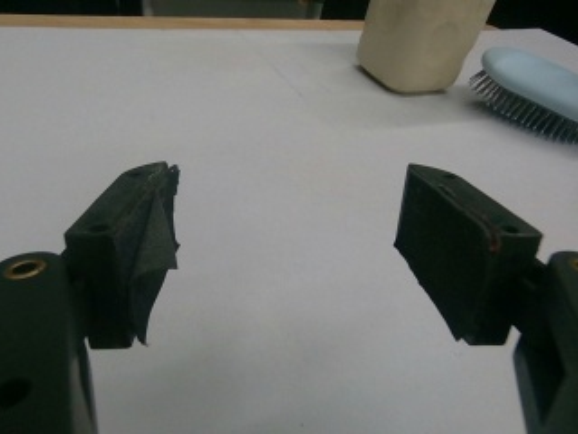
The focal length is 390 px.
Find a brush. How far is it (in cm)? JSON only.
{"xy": [539, 94], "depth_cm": 33.2}
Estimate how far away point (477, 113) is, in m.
0.359
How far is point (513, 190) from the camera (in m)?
0.270
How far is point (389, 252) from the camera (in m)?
0.206
